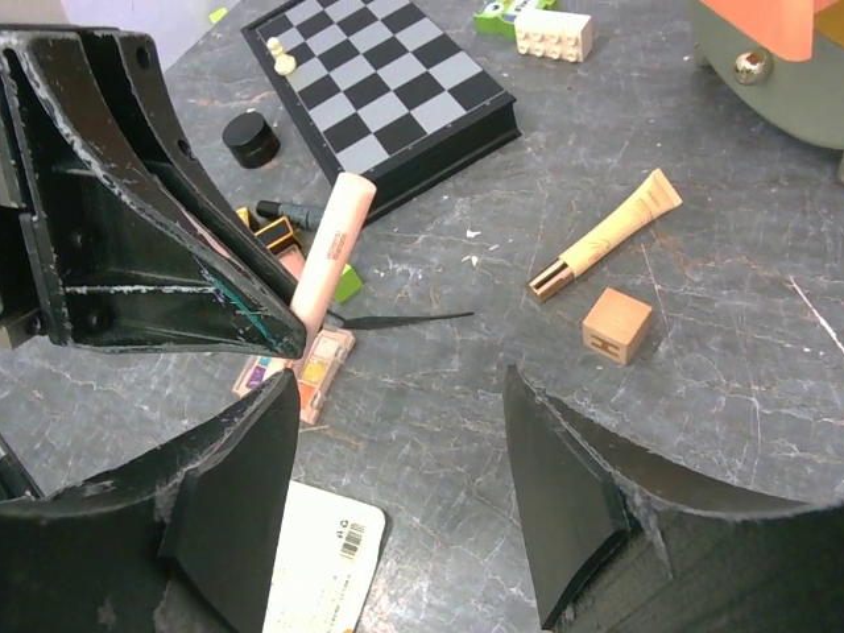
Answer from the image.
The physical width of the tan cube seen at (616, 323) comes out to 3 cm.
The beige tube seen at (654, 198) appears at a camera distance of 39 cm.
